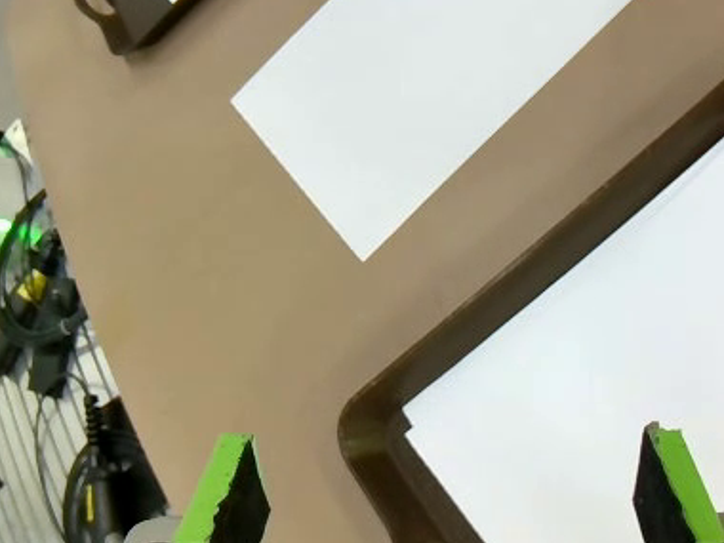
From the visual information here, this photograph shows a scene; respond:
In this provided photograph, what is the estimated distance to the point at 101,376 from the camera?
0.75 meters

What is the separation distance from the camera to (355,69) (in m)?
0.53

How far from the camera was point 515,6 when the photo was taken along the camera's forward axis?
0.48 m

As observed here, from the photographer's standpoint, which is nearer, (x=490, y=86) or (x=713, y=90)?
(x=713, y=90)

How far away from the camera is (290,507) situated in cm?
46.6

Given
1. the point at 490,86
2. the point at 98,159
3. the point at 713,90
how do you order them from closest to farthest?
the point at 713,90, the point at 490,86, the point at 98,159

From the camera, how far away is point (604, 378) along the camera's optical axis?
1.276 feet

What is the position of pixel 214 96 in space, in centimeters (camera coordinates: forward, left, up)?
(59.6, 13.5, 15.4)

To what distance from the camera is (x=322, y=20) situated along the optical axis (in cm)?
56.1

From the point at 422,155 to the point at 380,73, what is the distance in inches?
3.30

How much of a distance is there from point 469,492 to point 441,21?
0.34 meters

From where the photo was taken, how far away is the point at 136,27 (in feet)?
2.19

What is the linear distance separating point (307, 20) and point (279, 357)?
28.7cm

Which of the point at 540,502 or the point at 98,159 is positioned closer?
the point at 540,502

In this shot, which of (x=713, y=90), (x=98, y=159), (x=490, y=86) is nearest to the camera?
(x=713, y=90)

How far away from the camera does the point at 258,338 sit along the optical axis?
51.1cm

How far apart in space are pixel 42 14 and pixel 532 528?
2.665 feet

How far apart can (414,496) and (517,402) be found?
9.0 cm

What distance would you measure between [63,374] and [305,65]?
1.599 ft

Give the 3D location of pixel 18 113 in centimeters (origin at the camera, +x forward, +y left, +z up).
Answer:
(221.2, 123.8, 53.9)

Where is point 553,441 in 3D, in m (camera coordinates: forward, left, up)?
(0.393, -0.113, -0.103)

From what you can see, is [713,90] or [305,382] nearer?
[713,90]

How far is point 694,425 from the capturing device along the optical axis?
35.8 centimetres
